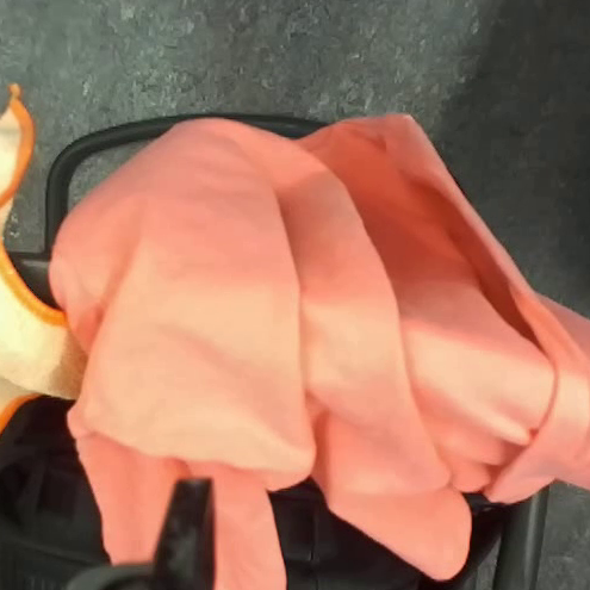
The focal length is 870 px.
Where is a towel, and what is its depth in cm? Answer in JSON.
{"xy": [322, 336], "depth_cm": 30.3}
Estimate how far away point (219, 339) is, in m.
0.299
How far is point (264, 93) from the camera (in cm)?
119.7
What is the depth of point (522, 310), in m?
0.347
